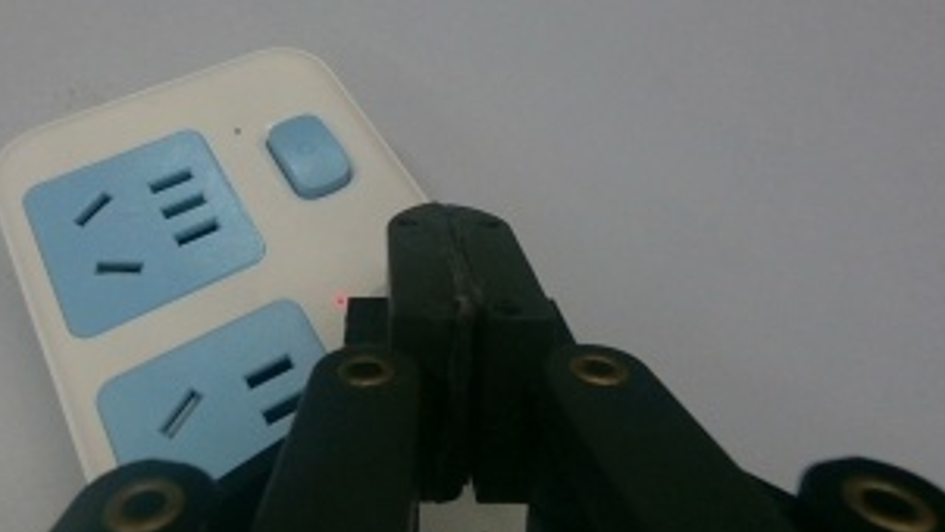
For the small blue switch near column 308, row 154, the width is 1.2 cm.
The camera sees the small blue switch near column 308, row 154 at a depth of 12.9 cm.
